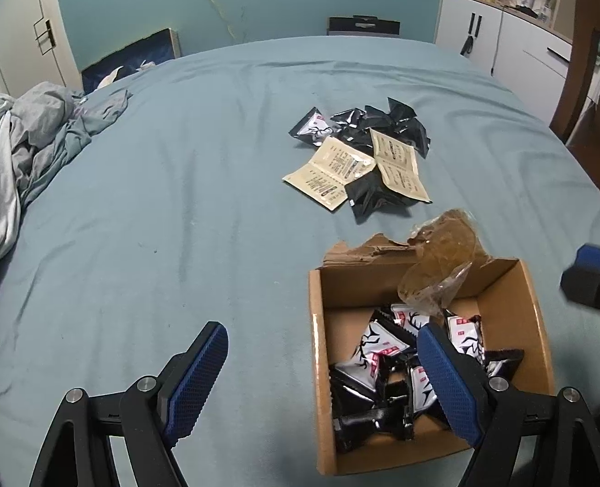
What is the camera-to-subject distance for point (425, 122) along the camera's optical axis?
409 millimetres

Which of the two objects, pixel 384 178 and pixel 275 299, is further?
pixel 384 178

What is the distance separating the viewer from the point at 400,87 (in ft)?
1.598

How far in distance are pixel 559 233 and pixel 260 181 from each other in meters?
0.418

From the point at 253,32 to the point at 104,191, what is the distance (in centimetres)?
151.3

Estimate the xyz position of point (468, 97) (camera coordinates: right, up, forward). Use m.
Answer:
(0.359, 0.324, 0.478)

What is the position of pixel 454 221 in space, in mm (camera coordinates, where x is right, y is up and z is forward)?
(105, 16, 173)

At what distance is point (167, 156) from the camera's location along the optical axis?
38.7 centimetres

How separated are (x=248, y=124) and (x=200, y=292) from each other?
281mm

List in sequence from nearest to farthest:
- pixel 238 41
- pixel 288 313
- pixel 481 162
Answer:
pixel 288 313 → pixel 481 162 → pixel 238 41

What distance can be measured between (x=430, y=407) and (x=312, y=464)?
0.332 ft

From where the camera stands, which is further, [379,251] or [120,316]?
[120,316]

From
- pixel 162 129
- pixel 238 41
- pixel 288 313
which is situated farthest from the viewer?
pixel 238 41

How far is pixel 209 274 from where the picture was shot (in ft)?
0.882

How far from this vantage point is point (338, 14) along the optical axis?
1266 mm

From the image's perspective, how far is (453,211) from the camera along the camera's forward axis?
6.76 inches

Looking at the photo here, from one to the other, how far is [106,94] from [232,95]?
529 mm

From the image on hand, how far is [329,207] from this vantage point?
1.003ft

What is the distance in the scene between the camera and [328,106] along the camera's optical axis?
0.437 meters

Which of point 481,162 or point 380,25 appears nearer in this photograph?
point 481,162

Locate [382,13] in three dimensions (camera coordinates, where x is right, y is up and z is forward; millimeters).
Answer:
(461, 1420, 1255)

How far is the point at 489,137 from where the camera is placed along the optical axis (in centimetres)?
39.1

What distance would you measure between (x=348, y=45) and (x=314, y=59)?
17.5 centimetres
